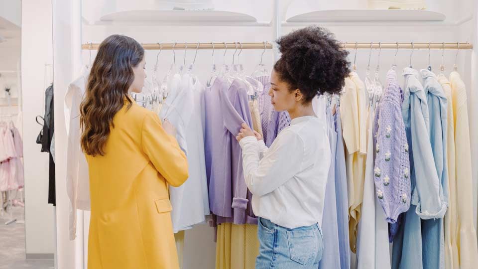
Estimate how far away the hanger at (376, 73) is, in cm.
241.8
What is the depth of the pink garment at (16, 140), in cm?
224.8
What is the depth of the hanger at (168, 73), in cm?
238.5
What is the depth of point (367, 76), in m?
2.45
